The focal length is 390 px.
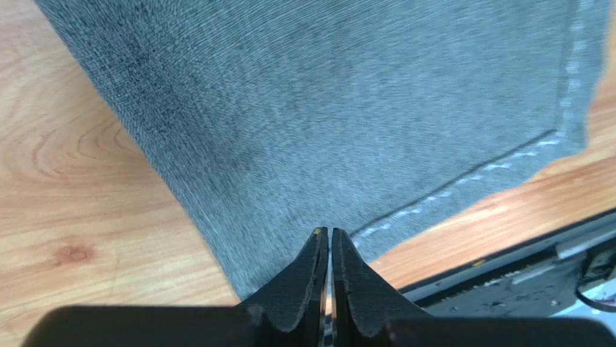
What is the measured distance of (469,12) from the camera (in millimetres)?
181

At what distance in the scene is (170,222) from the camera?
7.49 inches

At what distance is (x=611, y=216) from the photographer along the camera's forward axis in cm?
36.1

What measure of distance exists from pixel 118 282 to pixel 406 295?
212mm

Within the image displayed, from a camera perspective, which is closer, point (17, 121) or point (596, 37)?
point (17, 121)

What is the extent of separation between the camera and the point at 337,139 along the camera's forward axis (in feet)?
0.639

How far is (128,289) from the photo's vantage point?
20.3cm

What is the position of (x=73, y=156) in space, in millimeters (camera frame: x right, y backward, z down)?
(-93, -158, -7)

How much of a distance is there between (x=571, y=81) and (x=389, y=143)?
123 mm

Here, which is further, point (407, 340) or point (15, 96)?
point (15, 96)

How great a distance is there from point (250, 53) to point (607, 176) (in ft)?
1.068

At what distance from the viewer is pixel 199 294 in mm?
223

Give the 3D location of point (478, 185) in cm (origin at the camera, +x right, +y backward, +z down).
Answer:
(11.2, -24.6, 0.8)

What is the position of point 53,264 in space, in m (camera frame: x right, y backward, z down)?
(-0.116, -0.181, 0.042)

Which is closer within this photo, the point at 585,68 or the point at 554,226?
the point at 585,68

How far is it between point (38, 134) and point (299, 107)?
0.333 ft

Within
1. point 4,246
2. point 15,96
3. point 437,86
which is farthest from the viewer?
point 437,86

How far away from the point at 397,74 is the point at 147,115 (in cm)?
11.3

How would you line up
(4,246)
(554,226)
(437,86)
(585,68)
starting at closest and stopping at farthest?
(4,246), (437,86), (585,68), (554,226)

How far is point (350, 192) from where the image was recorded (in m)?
0.217

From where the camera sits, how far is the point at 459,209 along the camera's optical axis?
0.824 feet

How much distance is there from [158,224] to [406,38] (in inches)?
5.74

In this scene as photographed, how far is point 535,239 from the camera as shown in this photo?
1.085 feet
